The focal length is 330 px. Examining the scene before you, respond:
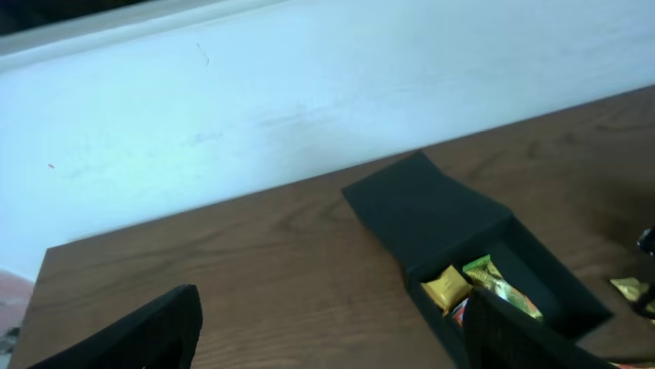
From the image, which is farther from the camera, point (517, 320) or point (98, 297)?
point (98, 297)

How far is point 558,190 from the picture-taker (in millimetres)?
631

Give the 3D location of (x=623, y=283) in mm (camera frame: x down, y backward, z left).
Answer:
(153, -512, -458)

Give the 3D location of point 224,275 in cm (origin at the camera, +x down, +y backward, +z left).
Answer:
(17.1, -62.9, 19.9)

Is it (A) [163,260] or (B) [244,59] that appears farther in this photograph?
(A) [163,260]

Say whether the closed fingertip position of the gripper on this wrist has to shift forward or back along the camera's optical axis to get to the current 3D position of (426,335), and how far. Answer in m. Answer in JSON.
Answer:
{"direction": "forward", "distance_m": 0.422}

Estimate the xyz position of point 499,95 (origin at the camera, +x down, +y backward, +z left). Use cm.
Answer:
(-18.9, -70.3, -36.2)

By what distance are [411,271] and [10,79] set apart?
68.3 cm

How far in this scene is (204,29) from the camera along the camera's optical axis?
1.662ft

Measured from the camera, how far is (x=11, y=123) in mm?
554

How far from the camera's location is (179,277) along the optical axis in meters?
0.640

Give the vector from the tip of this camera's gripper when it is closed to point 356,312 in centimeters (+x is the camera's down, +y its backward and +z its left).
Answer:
(17.8, -45.8, -4.6)

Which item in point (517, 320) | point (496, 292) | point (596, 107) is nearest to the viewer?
point (517, 320)

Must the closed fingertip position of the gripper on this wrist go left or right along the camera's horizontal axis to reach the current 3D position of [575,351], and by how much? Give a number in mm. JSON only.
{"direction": "right", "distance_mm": 46}

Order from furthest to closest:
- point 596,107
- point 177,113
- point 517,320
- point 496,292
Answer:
point 596,107 → point 177,113 → point 496,292 → point 517,320

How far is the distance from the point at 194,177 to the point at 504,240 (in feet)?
2.017

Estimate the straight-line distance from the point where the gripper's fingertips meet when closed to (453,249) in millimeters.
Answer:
474

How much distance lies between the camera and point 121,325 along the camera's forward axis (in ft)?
0.223

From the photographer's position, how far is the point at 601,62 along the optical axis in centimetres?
69.0

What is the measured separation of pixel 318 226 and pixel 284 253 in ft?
0.283

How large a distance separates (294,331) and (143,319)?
526mm

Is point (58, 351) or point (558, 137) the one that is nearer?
point (58, 351)

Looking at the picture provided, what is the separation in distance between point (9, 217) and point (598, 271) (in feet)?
3.673

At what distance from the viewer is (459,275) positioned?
532mm

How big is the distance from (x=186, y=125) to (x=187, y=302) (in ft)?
1.940

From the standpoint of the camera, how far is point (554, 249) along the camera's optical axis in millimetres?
566

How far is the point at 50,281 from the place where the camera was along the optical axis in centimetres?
67.8
